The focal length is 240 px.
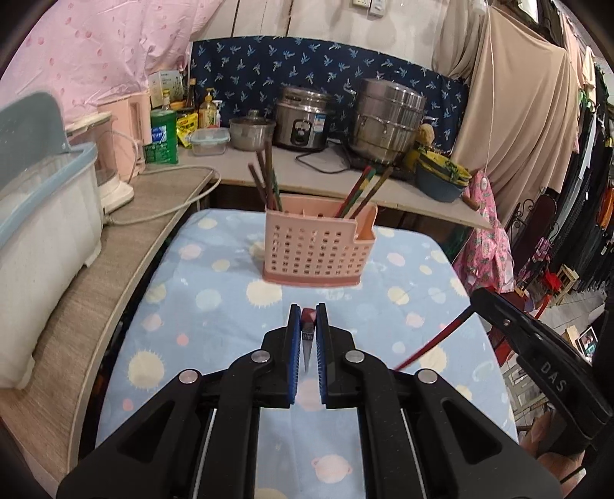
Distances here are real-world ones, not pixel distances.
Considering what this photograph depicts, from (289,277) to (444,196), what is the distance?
0.72m

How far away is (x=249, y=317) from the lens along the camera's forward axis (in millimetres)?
353

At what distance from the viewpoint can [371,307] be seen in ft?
1.33

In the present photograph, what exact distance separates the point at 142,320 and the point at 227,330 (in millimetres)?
148

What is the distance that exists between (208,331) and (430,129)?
3.564 feet

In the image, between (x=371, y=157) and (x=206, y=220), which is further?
(x=371, y=157)

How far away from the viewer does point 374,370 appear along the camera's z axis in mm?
65

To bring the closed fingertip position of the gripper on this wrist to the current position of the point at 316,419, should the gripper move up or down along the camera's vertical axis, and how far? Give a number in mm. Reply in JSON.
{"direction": "down", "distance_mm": 185}

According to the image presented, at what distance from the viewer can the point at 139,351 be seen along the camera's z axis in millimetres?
261

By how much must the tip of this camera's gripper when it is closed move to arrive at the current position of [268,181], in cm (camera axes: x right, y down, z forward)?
(-5.2, -12.3, 16.8)

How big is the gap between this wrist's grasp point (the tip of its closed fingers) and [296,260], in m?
0.26

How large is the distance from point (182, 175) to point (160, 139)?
0.17 metres

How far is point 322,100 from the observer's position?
0.78 metres

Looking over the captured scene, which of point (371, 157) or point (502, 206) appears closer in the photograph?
point (371, 157)

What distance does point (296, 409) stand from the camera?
0.26 m

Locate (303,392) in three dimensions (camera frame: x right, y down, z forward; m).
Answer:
(-0.006, 0.192, 0.275)

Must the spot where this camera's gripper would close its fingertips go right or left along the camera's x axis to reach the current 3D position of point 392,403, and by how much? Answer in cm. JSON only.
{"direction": "right", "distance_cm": 2.2}

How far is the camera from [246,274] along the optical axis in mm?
420

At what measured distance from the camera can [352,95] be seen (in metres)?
0.95

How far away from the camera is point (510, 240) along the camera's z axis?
3.454ft

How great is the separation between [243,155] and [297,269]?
1.918 feet

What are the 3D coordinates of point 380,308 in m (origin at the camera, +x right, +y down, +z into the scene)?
(0.132, 0.107, 0.407)

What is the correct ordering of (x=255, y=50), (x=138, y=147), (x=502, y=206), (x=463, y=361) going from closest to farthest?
(x=463, y=361) < (x=138, y=147) < (x=255, y=50) < (x=502, y=206)

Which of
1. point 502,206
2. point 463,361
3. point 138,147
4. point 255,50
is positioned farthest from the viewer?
point 502,206

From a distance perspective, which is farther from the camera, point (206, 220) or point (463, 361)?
point (206, 220)

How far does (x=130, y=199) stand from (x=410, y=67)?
1267 millimetres

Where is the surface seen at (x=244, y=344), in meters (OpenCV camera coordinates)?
(-0.093, 0.139, 0.317)
